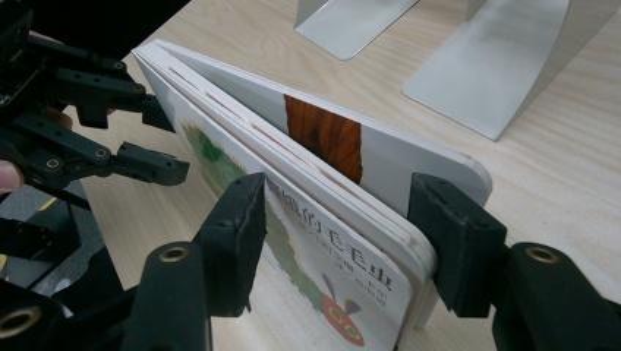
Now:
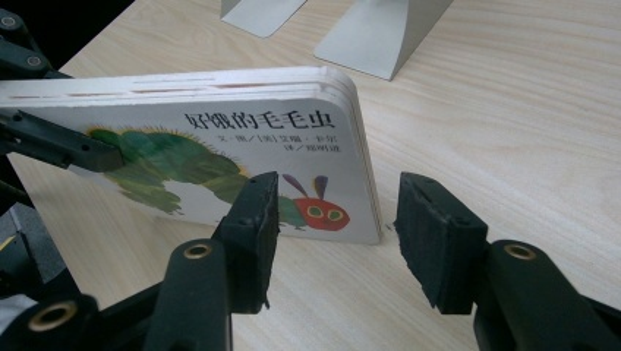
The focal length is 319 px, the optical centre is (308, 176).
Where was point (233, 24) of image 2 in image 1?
[308, 37]
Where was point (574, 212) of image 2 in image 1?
out of view
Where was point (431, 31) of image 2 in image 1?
[551, 85]
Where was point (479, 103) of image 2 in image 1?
[613, 191]
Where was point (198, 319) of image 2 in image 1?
on the gripper
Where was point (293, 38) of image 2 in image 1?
[378, 67]
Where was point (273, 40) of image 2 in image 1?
[353, 64]
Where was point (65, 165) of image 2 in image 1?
moved
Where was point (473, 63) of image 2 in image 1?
[607, 137]
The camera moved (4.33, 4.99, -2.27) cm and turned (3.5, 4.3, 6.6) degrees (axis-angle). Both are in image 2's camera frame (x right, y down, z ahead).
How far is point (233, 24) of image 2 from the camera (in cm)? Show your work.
Match in image 1: (308, 37)
Lens distortion: small
With the camera's turn undone = (308, 37) rotated by (-3.5, -4.3, -6.6) degrees = (270, 61)
Parallax in x = 270 - 233 = 37 px
Pixels from centre = 270 - 308 = -38 px
Depth = (focal length * move right - pixels from centre * move ahead) / parallax = (319 * 4.33 - (-38) * (-2.27)) / 37 = (1381.27 - 86.26) / 37 = 1295.01 / 37 = 35.0 cm
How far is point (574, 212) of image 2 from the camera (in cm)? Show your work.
Match in image 1: out of view, so can't triangulate
Depth: about 16.5 cm
